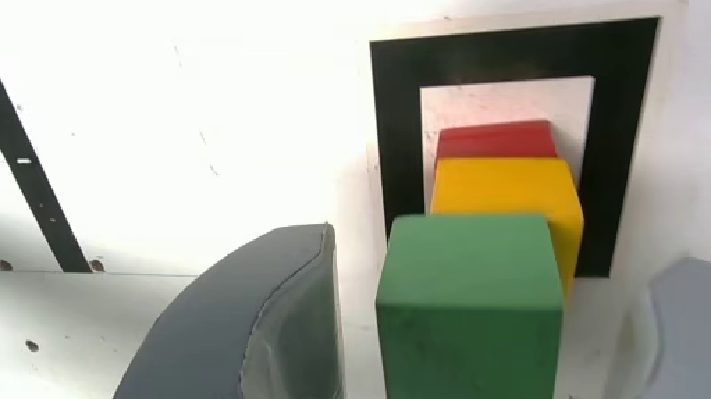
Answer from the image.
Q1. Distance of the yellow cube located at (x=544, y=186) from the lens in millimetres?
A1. 159 mm

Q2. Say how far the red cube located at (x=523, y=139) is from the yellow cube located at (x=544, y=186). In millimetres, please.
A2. 42 mm

